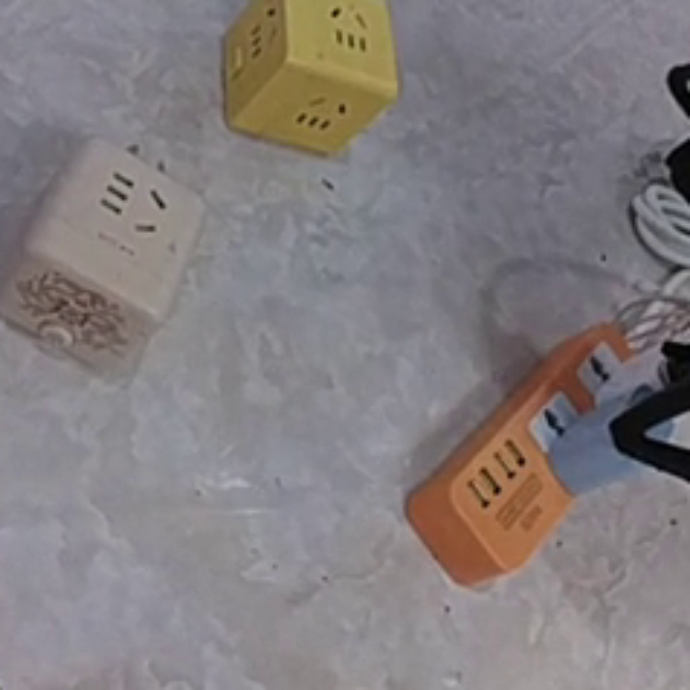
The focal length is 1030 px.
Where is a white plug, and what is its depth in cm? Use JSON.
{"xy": [94, 276], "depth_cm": 32.9}
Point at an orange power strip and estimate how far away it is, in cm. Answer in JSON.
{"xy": [494, 500], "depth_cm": 42.0}
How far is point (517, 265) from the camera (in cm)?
54.9
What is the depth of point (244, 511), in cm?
38.1
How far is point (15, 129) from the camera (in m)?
0.40
